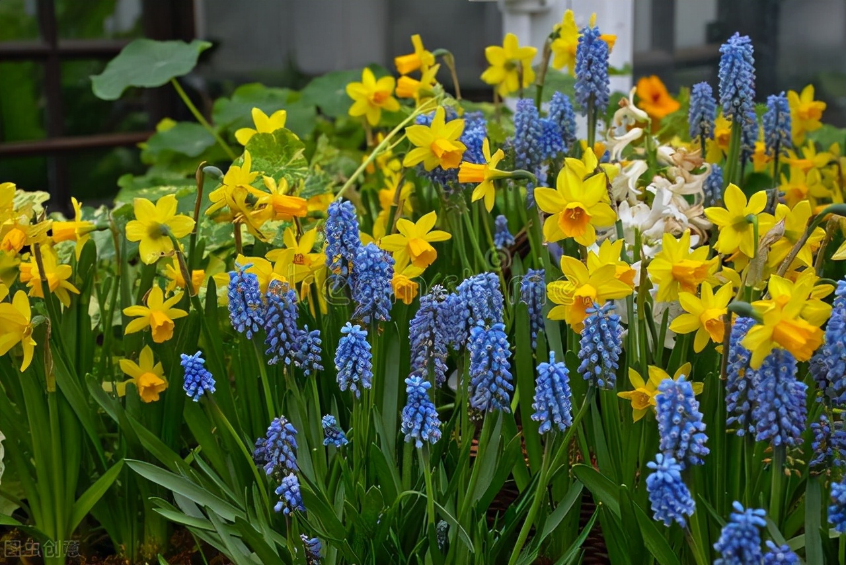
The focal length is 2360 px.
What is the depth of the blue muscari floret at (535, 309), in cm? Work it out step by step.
Edge pixels: (530, 269), (534, 348)
Actual size ≈ 5.4 cm
Size in pixels = sqrt((534 - 530)^2 + (348 - 269)^2) = 79 px
Distance = focal length * actual size / size in pixels = 2360 * 5.4 / 79 = 161.3 cm
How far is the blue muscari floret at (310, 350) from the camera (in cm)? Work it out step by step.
Edge pixels: (305, 325), (309, 375)
Actual size ≈ 3.4 cm
Size in pixels = sqrt((309 - 305)^2 + (375 - 325)^2) = 50 px
Distance = focal length * actual size / size in pixels = 2360 * 3.4 / 50 = 160.5 cm
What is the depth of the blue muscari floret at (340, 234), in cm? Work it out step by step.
Edge pixels: (343, 200), (343, 277)
Actual size ≈ 5.1 cm
Size in pixels = 277 - 200 = 77 px
Distance = focal length * actual size / size in pixels = 2360 * 5.1 / 77 = 156.3 cm
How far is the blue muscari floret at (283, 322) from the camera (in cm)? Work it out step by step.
Edge pixels: (276, 279), (275, 364)
Actual size ≈ 5.6 cm
Size in pixels = sqrt((276 - 275)^2 + (364 - 279)^2) = 85 px
Distance = focal length * actual size / size in pixels = 2360 * 5.6 / 85 = 155.5 cm
